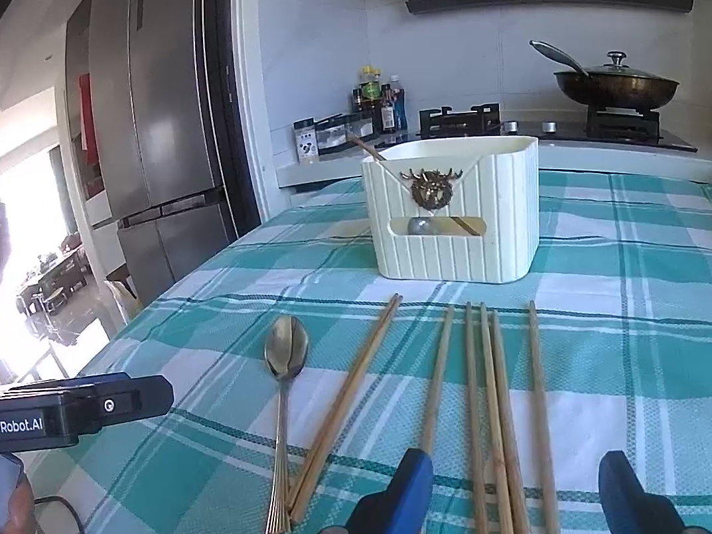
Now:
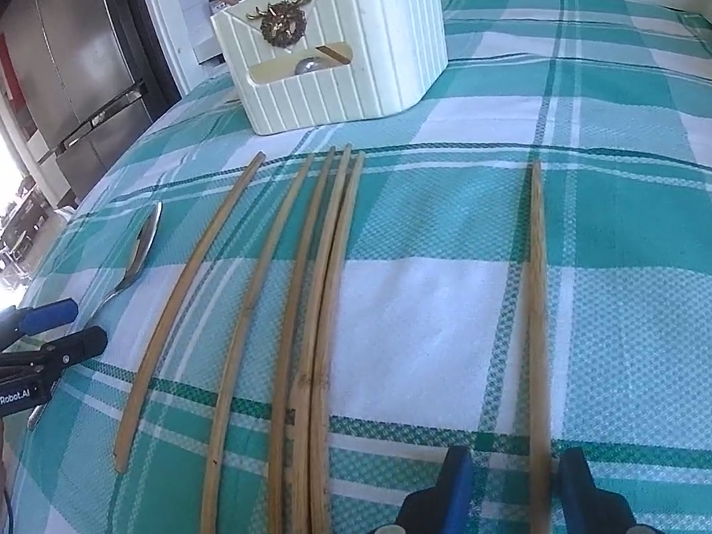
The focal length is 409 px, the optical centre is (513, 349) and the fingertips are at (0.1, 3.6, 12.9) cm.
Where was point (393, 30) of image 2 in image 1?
[518, 215]
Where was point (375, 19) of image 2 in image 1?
[508, 204]
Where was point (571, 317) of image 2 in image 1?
[669, 428]
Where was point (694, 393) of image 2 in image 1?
out of view
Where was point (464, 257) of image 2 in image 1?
[596, 392]
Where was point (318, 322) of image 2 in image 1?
[501, 428]
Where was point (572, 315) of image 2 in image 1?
[669, 427]
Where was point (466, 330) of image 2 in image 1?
[606, 436]
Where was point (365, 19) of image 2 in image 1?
[500, 203]
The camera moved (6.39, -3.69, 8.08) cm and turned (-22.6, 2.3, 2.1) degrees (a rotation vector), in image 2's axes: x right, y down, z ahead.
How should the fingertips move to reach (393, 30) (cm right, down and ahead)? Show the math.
Match in image 1: (518, 215)
Lens distortion: too large to triangulate
Depth ≈ 20.0 cm
Right of the camera ≈ -7.9 cm
Down from the camera ≈ -21.1 cm
From the fingertips = (right, down, depth) − fingertips = (-7.9, -21.1, 20.0) − (0.1, 3.6, 12.9) = (-8.0, -24.7, 7.1) cm
Would the fingertips close on that exact spot? no
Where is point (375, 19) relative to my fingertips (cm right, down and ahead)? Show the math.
Match in image 1: (508, 204)
Lens distortion: too large to triangulate
Depth ≈ 18.5 cm
Right of the camera ≈ -8.7 cm
Down from the camera ≈ -21.0 cm
From the fingertips = (right, down, depth) − fingertips = (-8.7, -21.0, 18.5) − (0.1, 3.6, 12.9) = (-8.8, -24.6, 5.6) cm
Would the fingertips close on that exact spot? no
